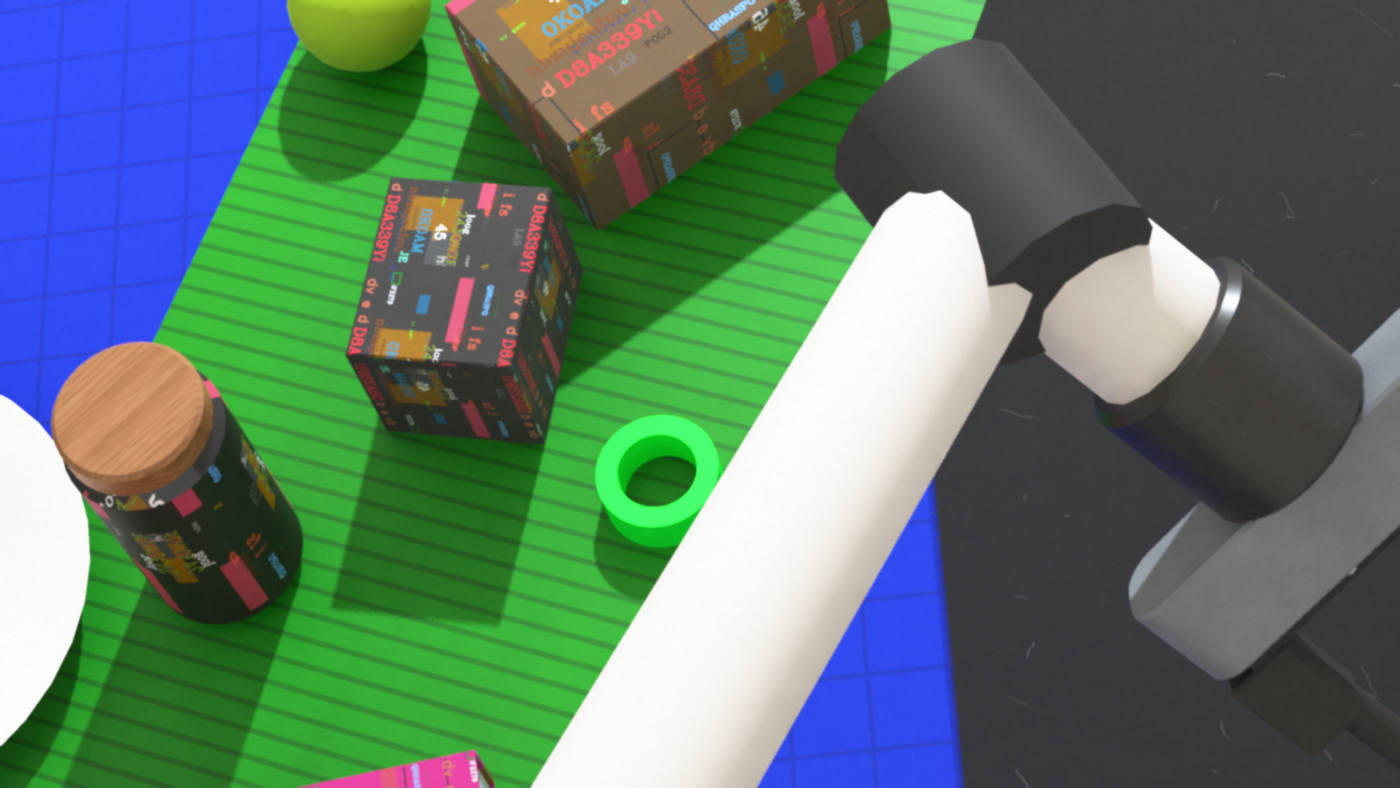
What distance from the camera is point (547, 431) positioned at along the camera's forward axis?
120.6cm

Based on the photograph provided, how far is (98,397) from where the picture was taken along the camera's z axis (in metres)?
1.094

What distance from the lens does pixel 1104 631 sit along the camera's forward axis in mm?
2056

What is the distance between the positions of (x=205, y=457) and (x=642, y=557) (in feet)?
0.597

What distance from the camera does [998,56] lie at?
0.899 metres

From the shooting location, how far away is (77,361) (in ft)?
4.135

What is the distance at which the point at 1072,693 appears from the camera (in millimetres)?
2038

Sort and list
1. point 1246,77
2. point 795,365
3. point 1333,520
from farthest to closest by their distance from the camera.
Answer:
point 1246,77
point 1333,520
point 795,365

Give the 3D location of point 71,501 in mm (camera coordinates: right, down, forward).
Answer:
(-253, 43, 1205)

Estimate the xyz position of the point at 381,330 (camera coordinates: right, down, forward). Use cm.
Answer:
(-12.4, -2.5, 116.4)

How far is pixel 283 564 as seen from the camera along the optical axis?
1176 millimetres

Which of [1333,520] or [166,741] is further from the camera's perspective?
[166,741]

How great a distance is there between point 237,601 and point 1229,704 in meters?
1.012

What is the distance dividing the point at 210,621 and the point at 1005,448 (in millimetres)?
1039

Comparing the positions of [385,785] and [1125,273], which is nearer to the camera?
[1125,273]

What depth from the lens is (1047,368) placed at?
7.080 ft

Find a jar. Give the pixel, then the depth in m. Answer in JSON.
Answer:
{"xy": [177, 482], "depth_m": 1.091}

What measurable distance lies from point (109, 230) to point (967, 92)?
1.728 feet
